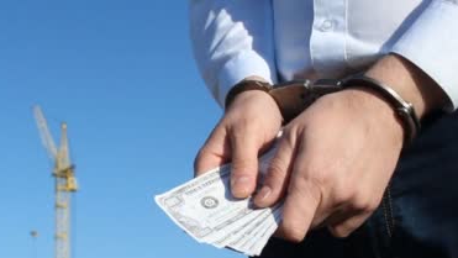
Operator: Looking at this photo, what's the depth of the shirt cuff @ (242, 72)?
Robot: ~1.46 m
